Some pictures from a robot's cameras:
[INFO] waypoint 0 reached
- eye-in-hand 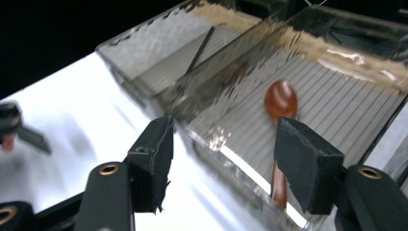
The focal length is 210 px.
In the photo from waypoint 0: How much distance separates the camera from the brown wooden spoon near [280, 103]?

Approximately 26.3cm.

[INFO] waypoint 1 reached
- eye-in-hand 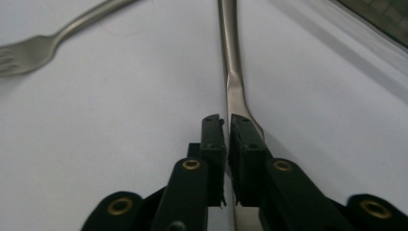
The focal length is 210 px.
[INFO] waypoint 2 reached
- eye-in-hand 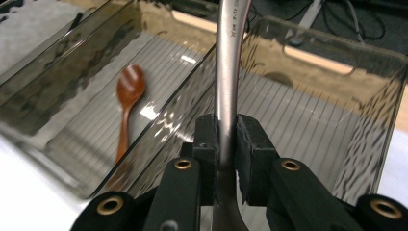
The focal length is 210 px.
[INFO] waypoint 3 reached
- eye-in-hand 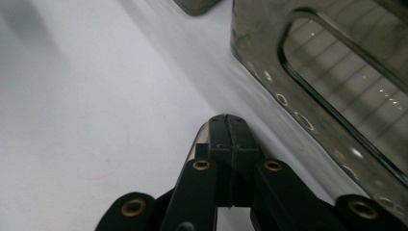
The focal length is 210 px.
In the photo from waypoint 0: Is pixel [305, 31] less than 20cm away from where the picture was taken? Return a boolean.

false

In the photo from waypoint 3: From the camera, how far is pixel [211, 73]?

It's about 12.7cm away.

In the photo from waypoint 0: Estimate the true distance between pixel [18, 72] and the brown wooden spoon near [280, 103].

Close to 60.0cm.

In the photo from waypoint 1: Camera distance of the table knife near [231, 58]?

Depth: 13.3cm.

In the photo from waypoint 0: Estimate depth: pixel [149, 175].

It's about 6.8cm away.

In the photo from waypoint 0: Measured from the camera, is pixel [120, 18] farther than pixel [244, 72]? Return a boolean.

true

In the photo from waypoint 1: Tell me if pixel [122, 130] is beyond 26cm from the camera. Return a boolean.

false

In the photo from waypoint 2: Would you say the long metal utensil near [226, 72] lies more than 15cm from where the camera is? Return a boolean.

false

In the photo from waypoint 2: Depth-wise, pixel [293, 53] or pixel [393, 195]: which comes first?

Should be pixel [393, 195].

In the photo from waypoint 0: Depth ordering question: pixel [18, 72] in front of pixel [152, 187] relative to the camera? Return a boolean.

false

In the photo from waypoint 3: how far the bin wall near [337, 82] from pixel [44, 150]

Straight line: 17.3cm.

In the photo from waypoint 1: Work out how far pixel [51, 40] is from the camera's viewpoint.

13.7cm from the camera.

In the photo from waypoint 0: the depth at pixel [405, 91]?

It's about 26.6cm away.

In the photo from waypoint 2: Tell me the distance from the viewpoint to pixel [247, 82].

Looks like 29.6cm.

